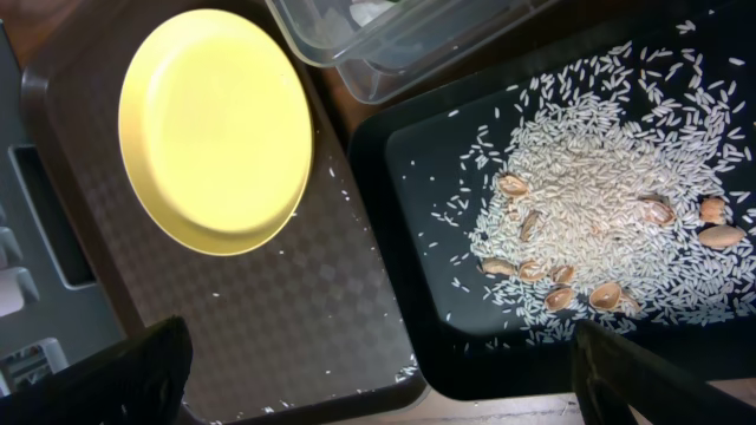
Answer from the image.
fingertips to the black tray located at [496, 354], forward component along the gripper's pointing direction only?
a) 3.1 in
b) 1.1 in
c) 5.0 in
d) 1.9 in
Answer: c)
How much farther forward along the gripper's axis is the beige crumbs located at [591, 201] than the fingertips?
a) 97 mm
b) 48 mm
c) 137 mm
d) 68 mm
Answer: c)
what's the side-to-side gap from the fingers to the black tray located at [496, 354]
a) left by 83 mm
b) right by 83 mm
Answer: b)
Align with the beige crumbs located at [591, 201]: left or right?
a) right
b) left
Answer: a)
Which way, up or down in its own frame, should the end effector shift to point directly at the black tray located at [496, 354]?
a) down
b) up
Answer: a)
